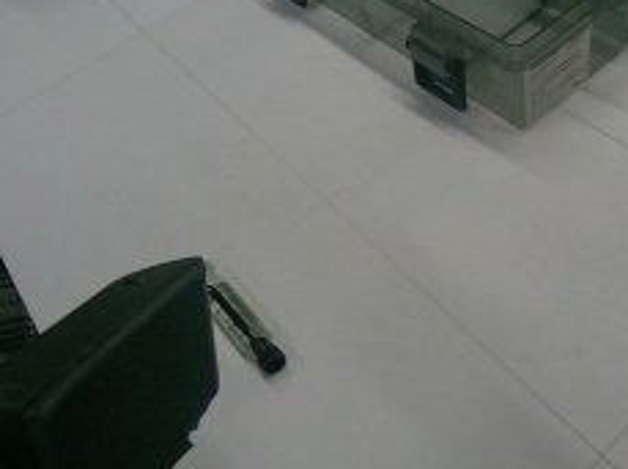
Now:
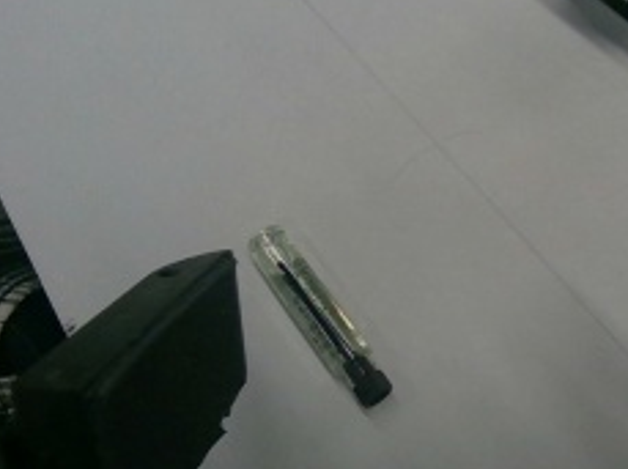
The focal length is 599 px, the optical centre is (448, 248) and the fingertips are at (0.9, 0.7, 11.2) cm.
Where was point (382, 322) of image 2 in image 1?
[284, 318]
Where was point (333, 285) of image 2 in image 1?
[247, 297]
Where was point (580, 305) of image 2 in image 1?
[425, 294]
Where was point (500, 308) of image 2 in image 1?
[368, 300]
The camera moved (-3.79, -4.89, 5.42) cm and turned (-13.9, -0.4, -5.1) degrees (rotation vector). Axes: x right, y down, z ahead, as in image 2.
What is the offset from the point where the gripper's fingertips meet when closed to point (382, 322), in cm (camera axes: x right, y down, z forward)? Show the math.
Match in image 1: (284, 318)
Lens distortion: small
Corrected for the turn = (284, 318) rotated by (13.9, 0.4, 5.1) degrees = (289, 157)
Disparity in y = 157 − 322 = -165 px
Pixels from centre = 157 − 248 = -91 px
Depth = (focal length × move down − pixels from centre × move ahead) ÷ disparity = (599 × (-4.89) − (-91) × 5.42) ÷ (-165) = (-2929.11 − (-493.22)) ÷ (-165) = -2435.89 ÷ (-165) = 14.8 cm
Right of the camera = (x − centre x) × depth ÷ focal length = (382 − 448) × 14.8 ÷ 599 = -1.6 cm
Down from the camera = (y − centre y) × depth ÷ focal length = (322 − 248) × 14.8 ÷ 599 = 1.8 cm
From the fingertips = (right, down, depth) − fingertips = (-1.6, 1.8, 14.8) − (0.9, 0.7, 11.2) = (-2.5, 1.1, 3.6) cm
Between the fingers? no
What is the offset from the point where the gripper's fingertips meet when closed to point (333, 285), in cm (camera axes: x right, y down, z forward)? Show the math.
Match in image 1: (247, 297)
Lens distortion: small
Corrected for the turn = (247, 297) rotated by (13.9, 0.4, 5.1) degrees = (252, 133)
Disparity in y = 133 − 285 = -152 px
Pixels from centre = 133 − 248 = -115 px
Depth = (focal length × move down − pixels from centre × move ahead) ÷ disparity = (599 × (-4.89) − (-115) × 5.42) ÷ (-152) = (-2929.11 − (-623.3)) ÷ (-152) = -2305.81 ÷ (-152) = 15.2 cm
Right of the camera = (x − centre x) × depth ÷ focal length = (333 − 448) × 15.2 ÷ 599 = -2.9 cm
Down from the camera = (y − centre y) × depth ÷ focal length = (285 − 248) × 15.2 ÷ 599 = 0.9 cm
From the fingertips = (right, down, depth) − fingertips = (-2.9, 0.9, 15.2) − (0.9, 0.7, 11.2) = (-3.8, 0.2, 4.0) cm
Between the fingers? no
